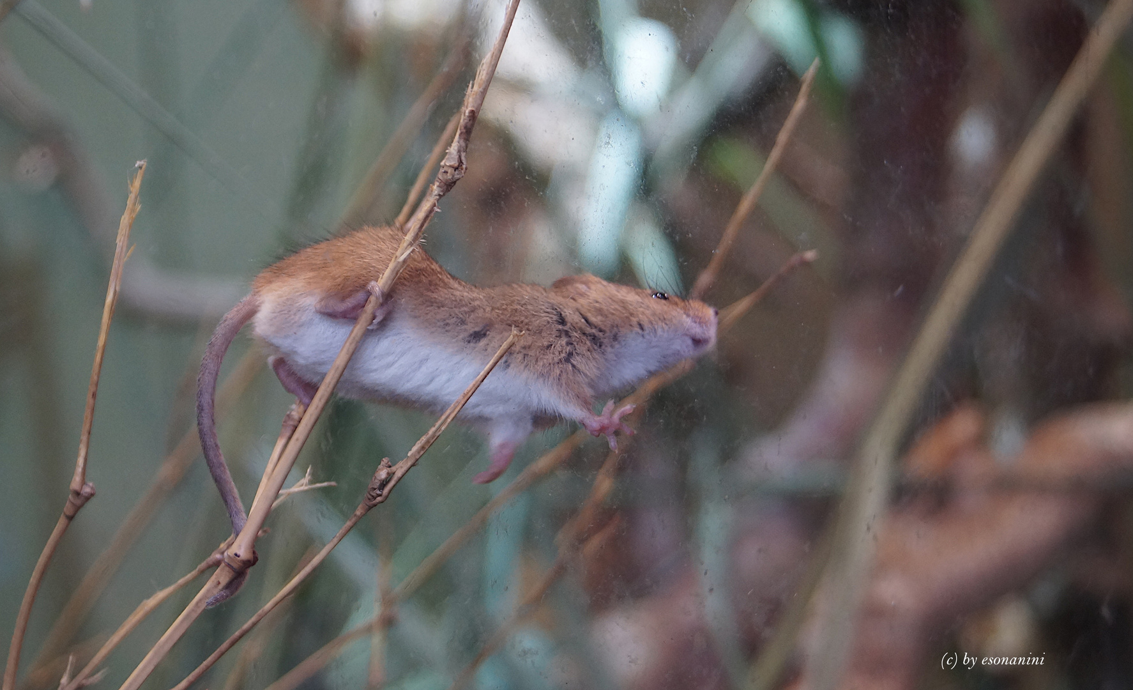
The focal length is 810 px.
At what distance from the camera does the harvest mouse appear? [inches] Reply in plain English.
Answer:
Approximately 4.3 in.
